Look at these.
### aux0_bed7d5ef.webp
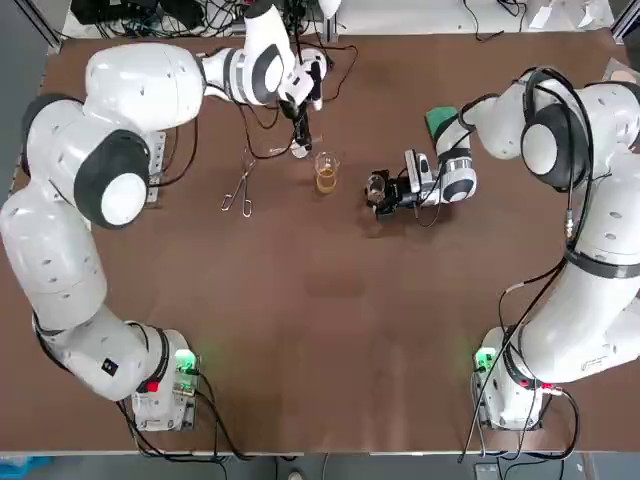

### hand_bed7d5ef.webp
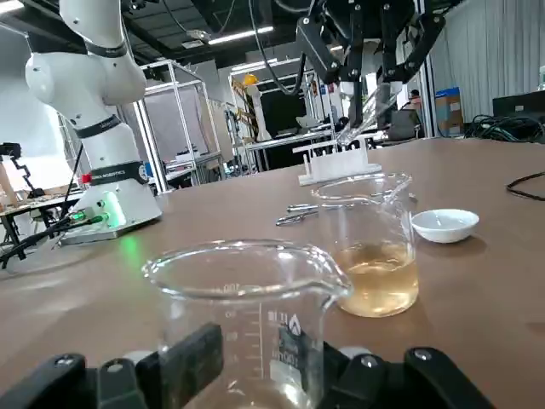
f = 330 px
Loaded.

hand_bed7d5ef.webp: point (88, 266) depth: 544 millimetres
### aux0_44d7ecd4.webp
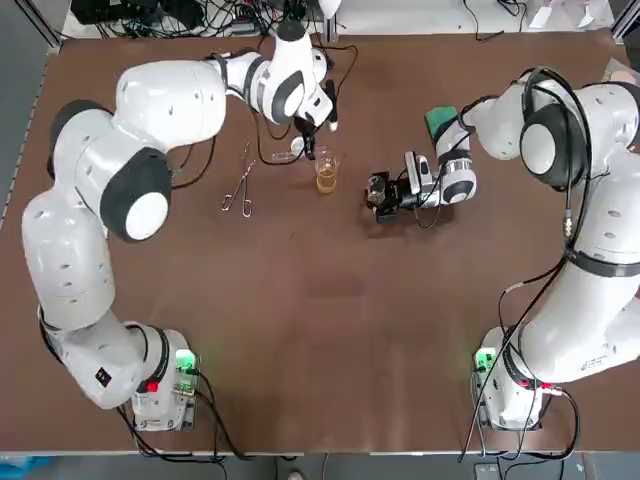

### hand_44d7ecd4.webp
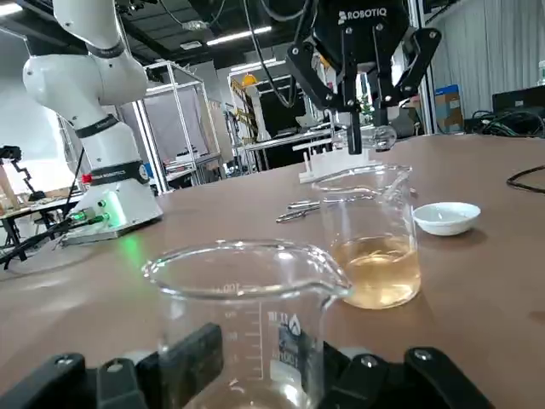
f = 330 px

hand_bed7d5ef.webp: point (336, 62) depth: 324 millimetres
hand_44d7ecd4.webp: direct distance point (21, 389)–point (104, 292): 361 millimetres
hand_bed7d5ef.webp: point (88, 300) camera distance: 400 millimetres
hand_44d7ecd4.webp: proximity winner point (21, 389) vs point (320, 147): Point (21, 389)
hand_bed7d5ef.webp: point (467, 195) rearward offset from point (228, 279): 349 millimetres
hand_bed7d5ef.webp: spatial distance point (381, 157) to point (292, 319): 1033 millimetres
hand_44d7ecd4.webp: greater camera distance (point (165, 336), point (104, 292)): Point (104, 292)
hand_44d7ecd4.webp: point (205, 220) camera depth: 690 millimetres
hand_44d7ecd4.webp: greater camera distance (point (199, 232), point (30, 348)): Point (199, 232)
